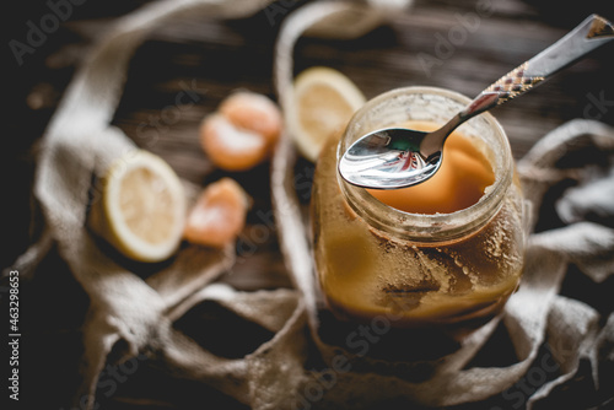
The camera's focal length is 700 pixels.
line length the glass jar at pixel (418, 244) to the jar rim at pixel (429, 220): 0.018 meters
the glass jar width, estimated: 0.085 meters
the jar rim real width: 0.066 meters
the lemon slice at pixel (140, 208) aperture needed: 0.059 meters
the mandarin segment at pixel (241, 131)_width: 0.039 meters
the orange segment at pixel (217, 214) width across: 0.029 meters
